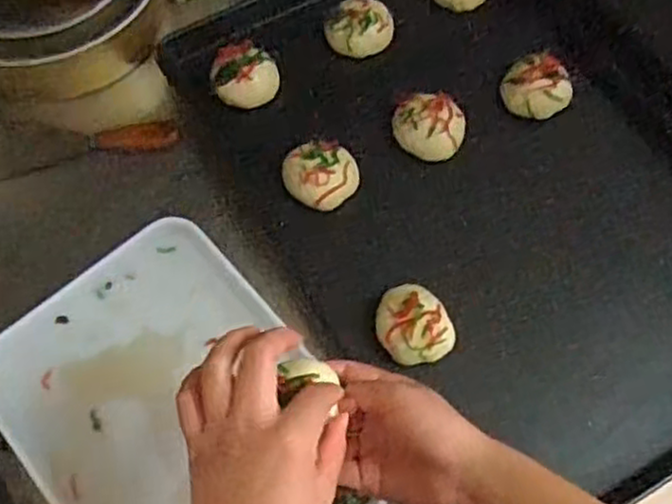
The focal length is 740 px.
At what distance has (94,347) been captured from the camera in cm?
66.0

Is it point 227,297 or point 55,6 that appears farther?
point 55,6

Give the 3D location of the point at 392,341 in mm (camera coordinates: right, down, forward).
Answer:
(48, 76, 636)

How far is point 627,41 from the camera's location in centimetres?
79.5

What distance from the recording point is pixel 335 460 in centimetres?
45.5

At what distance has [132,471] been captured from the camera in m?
0.62

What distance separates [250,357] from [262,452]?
0.06 m

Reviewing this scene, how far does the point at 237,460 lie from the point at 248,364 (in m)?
0.06

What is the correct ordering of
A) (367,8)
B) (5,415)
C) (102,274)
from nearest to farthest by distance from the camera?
(5,415) → (102,274) → (367,8)

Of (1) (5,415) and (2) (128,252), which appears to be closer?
(1) (5,415)

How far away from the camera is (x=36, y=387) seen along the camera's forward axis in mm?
632

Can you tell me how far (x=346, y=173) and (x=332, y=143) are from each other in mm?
34

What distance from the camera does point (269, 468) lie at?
0.41 m

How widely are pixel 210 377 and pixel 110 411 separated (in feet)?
0.80

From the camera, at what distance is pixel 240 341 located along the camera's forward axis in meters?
0.44

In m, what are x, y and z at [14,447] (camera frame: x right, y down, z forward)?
(-0.264, 0.161, 0.606)

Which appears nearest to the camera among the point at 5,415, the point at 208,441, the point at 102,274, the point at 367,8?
the point at 208,441

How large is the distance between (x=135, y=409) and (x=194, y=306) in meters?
0.10

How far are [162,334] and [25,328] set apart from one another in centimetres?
11.9

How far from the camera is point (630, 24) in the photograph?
0.80 m

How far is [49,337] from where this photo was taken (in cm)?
65.4

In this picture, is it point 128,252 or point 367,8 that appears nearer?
point 128,252

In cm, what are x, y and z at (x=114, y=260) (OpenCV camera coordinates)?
(-20.5, 0.7, 68.2)
